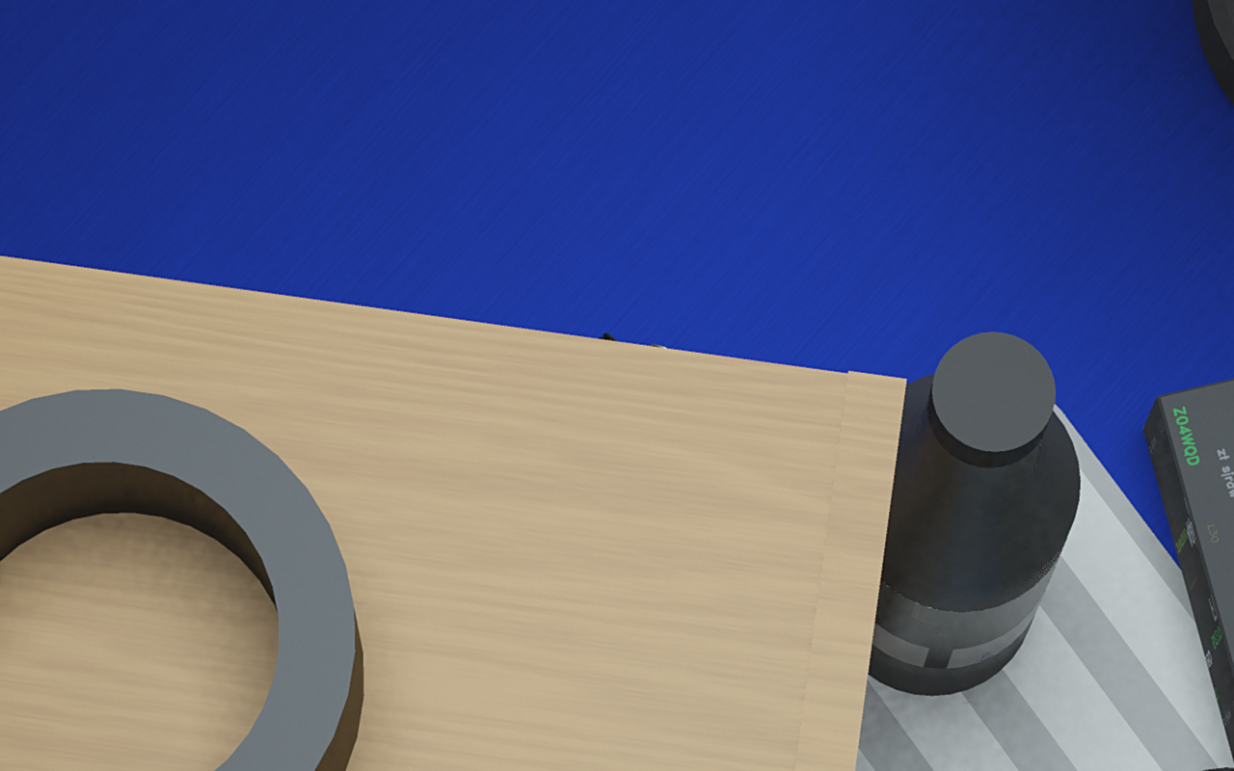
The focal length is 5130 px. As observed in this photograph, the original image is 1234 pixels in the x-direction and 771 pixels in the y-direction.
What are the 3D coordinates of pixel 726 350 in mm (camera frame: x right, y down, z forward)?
(32, -10, 1486)

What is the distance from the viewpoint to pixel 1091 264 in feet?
4.900

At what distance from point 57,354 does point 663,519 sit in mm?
141

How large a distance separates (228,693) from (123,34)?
42.3 cm

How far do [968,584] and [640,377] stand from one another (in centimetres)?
20.4

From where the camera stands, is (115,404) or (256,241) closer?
(115,404)

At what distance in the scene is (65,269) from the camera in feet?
3.775

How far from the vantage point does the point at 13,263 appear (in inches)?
45.31

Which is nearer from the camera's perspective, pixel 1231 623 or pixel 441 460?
pixel 441 460

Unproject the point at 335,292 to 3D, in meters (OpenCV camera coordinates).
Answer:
(-0.082, -0.027, 1.490)

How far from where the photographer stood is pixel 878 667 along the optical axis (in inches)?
56.87

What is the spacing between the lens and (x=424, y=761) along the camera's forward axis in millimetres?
1123

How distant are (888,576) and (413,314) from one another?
23.5cm

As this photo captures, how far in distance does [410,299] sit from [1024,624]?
21.0 centimetres

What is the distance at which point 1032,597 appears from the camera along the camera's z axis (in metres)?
1.368

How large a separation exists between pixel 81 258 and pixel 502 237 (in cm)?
12.3

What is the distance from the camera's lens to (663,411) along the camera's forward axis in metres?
1.143

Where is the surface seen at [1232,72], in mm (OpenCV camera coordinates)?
(178, -91, 1485)

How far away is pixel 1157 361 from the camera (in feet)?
4.876

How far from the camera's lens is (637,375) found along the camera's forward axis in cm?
114.5
